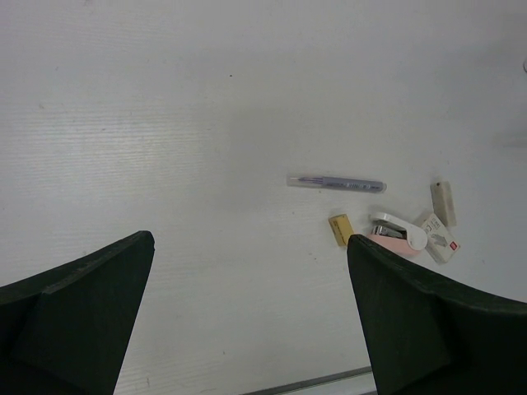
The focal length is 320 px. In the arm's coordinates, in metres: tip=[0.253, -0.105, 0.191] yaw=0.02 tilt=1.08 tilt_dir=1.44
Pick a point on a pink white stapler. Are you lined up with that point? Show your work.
Pink white stapler: at (405, 239)
Spot straight below the gripper: (207, 249)
Gap right in the picture: about 0.210 m
Gap up in the picture: about 0.013 m
Picture right, in the arm's axes = (cos(yaw), sin(yaw)) = (cos(0.02), sin(0.02)) = (1.000, 0.020)
Picture up, in the arm's axes = (-sin(yaw), cos(yaw)) = (-0.020, 1.000)
Move = gap right * picture right + gap up * picture up = 0.210 * (1.000, 0.020) + 0.013 * (-0.020, 1.000) = (0.210, 0.017) m
New position = tip + move = (0.253, -0.105) + (0.210, 0.017) = (0.463, -0.088) m
Distance to move = sqrt(0.210^2 + 0.017^2) = 0.211 m
Lined up (within 0.02 m)? 0.211 >= 0.02, so no
